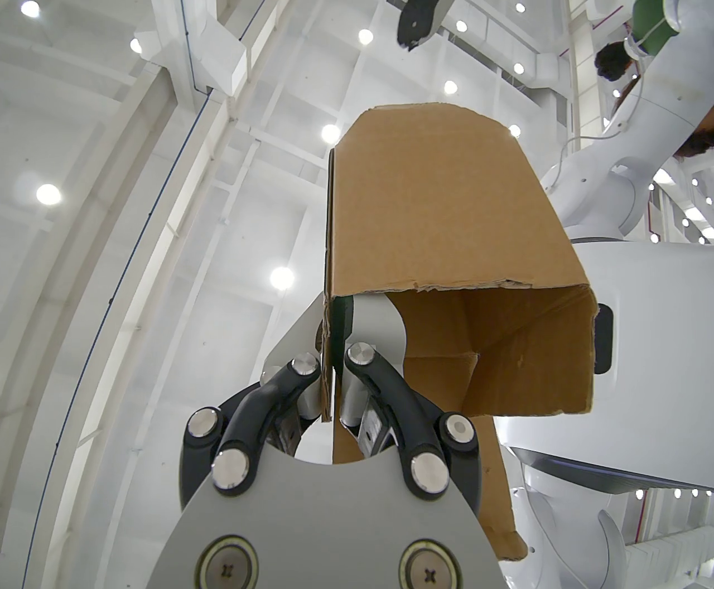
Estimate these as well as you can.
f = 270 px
In the comparison between the surface at (314, 57) and the surface at (96, 511), the closer to the camera is the surface at (96, 511).
In the comparison between the surface at (332, 33) and the surface at (111, 13), the closer to the camera is the surface at (111, 13).
In the comparison between the surface at (77, 198) and the surface at (461, 209), the closer to the camera is the surface at (461, 209).
The camera is separated from the surface at (177, 116) by 3.38 m.
